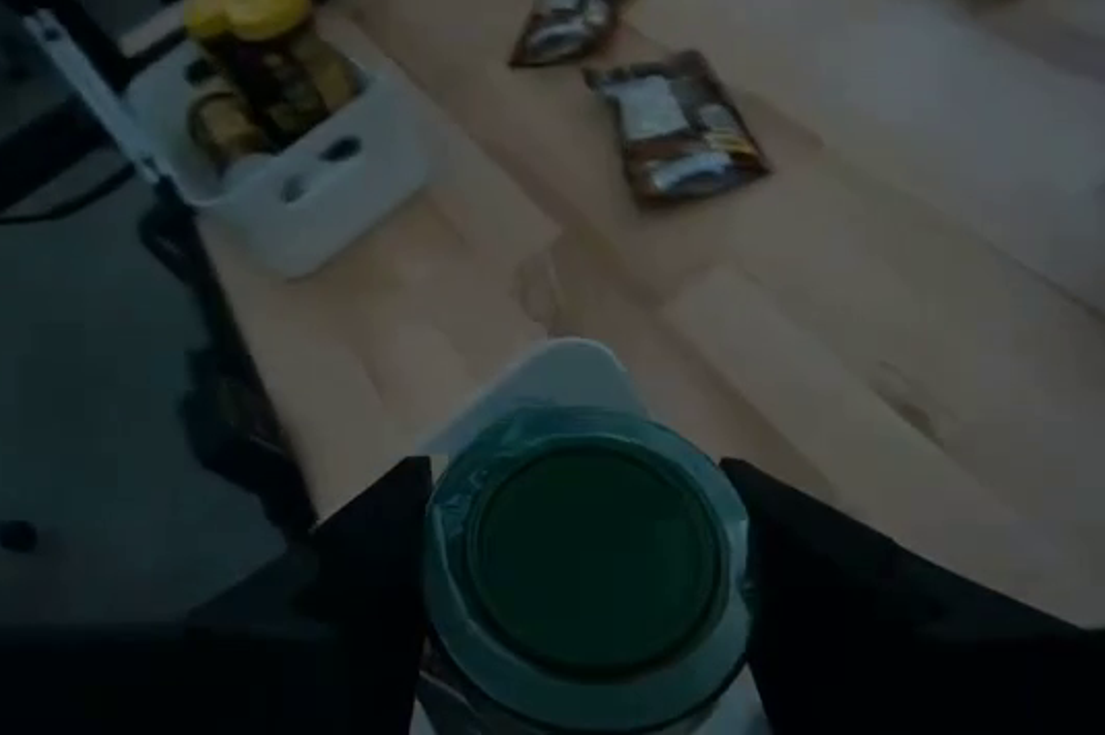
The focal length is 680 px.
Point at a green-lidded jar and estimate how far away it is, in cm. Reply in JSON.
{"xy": [585, 556], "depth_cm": 8.6}
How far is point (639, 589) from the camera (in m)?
0.083
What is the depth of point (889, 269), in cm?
31.6
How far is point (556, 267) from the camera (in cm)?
38.0
